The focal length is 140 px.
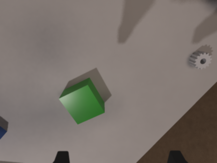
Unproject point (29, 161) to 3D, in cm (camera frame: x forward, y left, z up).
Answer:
(26.7, 14.8, -15.0)

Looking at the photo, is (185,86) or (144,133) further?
(144,133)

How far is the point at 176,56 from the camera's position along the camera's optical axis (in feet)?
0.648

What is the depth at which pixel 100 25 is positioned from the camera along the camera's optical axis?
7.04 inches

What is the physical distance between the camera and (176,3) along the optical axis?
6.78 inches

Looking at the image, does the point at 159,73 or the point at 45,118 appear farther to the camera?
the point at 45,118

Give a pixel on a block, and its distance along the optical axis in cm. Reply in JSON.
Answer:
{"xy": [82, 101], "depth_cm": 19.0}

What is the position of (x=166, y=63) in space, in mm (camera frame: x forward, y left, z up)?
(201, -81, 26)

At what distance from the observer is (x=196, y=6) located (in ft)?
0.572

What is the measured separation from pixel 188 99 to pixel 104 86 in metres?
0.134

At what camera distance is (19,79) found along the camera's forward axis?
0.203 m

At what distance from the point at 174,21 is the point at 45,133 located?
0.259 m

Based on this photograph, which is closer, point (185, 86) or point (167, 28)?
point (167, 28)

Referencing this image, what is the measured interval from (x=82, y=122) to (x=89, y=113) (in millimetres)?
18

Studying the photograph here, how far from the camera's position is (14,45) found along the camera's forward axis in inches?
7.27

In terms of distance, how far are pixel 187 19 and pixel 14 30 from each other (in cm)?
21.8

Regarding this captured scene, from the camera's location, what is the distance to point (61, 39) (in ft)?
0.604

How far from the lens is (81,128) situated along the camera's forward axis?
241mm

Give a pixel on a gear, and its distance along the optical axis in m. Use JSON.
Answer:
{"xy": [197, 58], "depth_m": 0.186}
